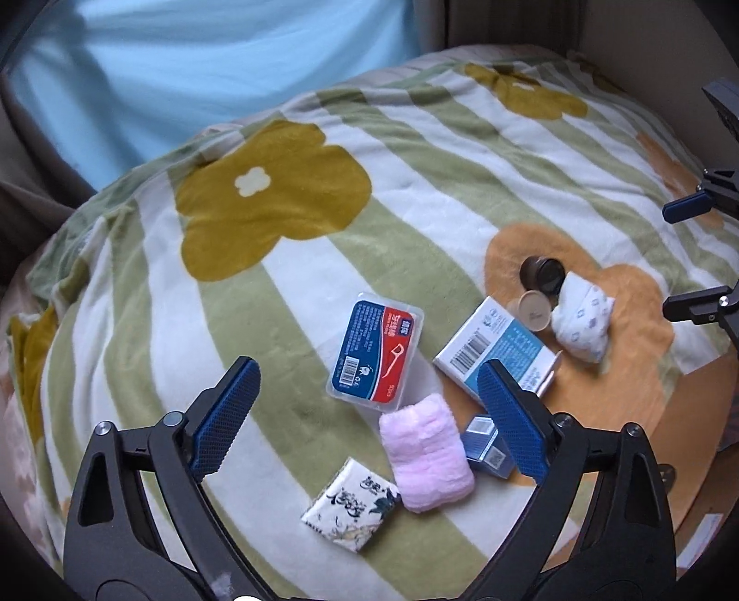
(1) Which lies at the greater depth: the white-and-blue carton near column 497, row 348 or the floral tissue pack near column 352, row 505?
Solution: The white-and-blue carton is deeper.
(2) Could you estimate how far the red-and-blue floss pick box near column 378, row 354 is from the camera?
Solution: Looks like 19.0 cm.
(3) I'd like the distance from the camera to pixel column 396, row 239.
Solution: It's 28.3 cm away.
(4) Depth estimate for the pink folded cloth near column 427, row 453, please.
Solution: The depth is 17.2 cm.
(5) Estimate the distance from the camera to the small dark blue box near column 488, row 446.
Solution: I'd estimate 16.2 cm.
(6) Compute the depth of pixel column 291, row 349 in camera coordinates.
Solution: I'd say 22.5 cm.
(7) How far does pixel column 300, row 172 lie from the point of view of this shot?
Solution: Estimated at 34.3 cm.
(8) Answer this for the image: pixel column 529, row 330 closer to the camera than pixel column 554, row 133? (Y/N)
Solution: Y
